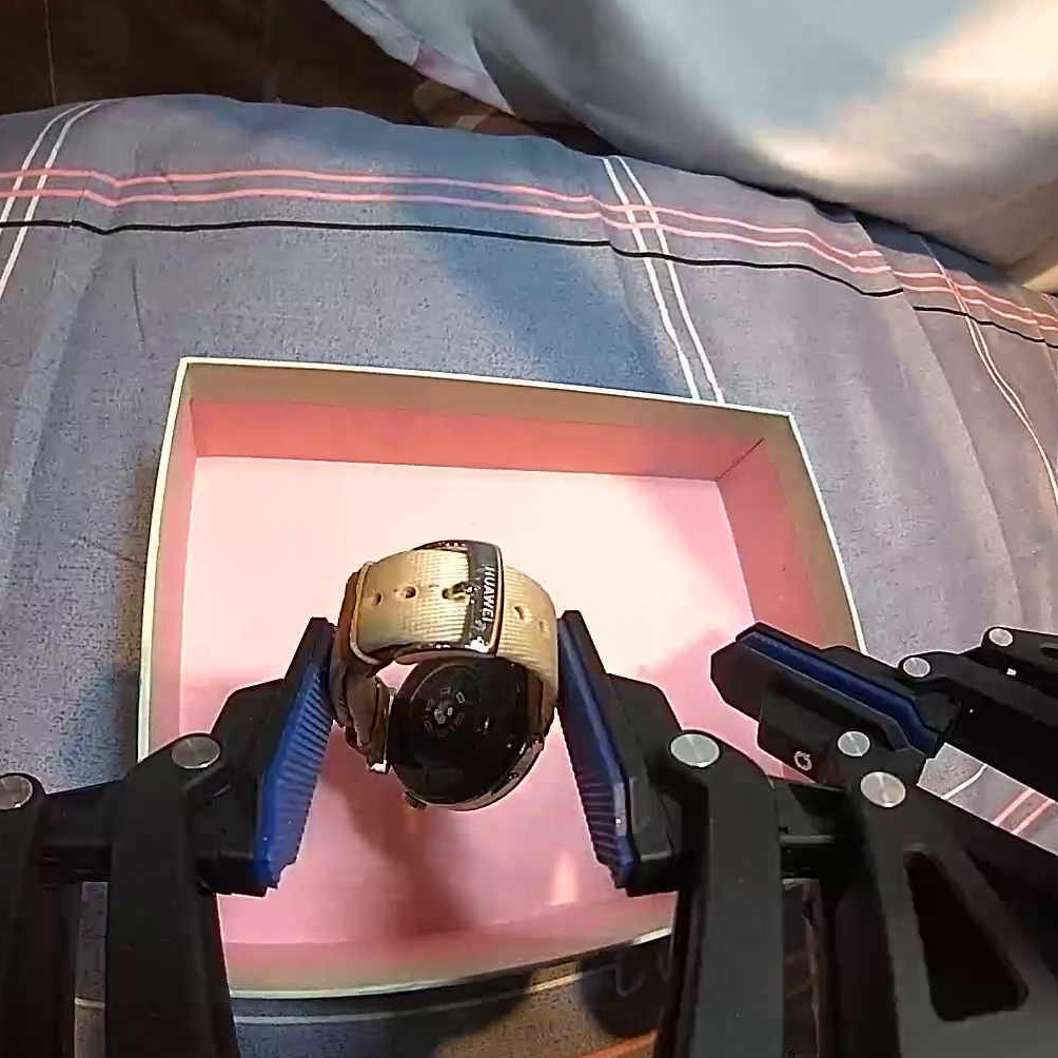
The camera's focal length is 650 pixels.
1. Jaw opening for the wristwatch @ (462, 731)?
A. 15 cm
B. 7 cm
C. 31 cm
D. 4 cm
D.
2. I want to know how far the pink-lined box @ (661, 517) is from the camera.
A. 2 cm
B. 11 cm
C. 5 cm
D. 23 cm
D.
